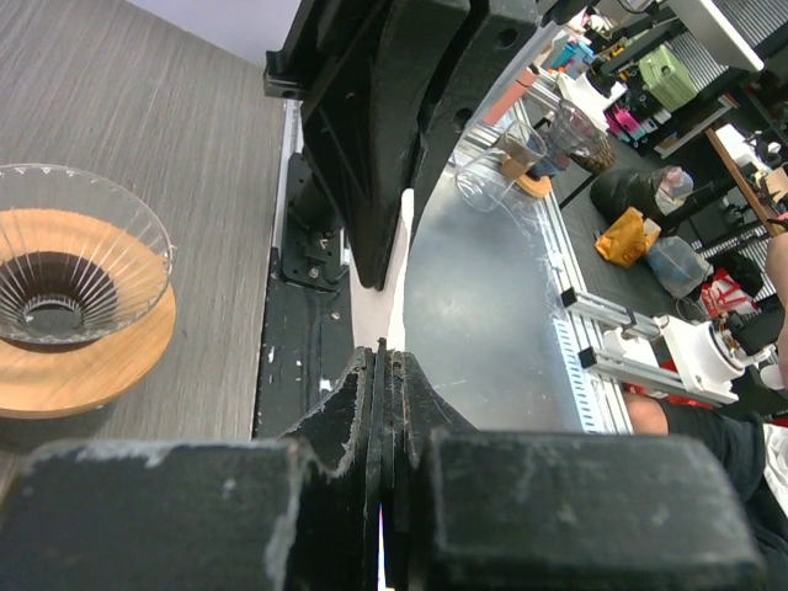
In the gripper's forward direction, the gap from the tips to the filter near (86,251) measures 107 mm.
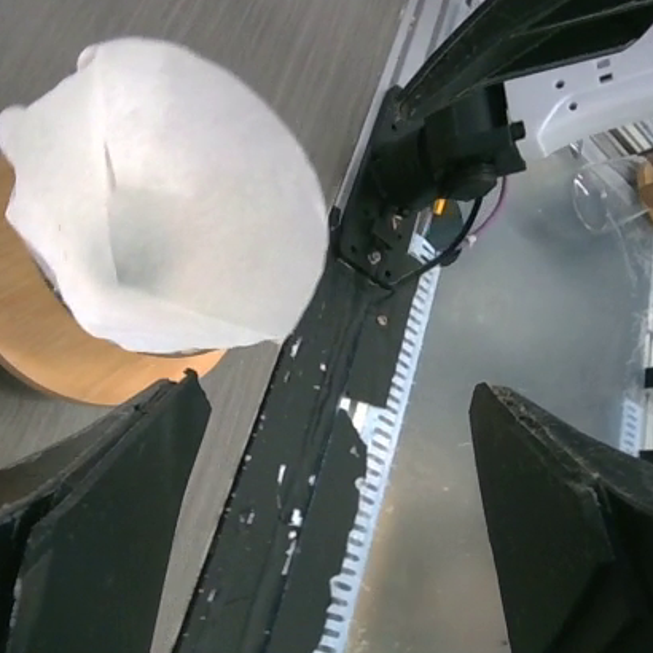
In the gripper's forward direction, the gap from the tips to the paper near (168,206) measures 118 mm.
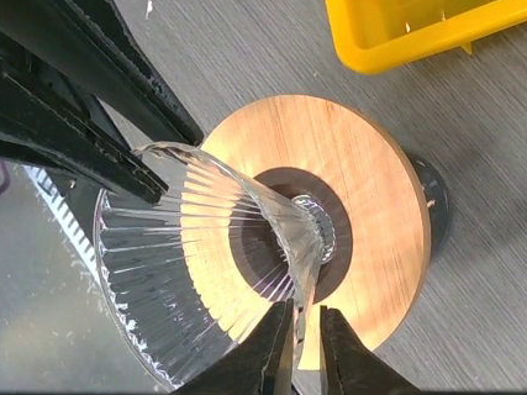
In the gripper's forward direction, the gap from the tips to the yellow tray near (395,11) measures 234 mm.
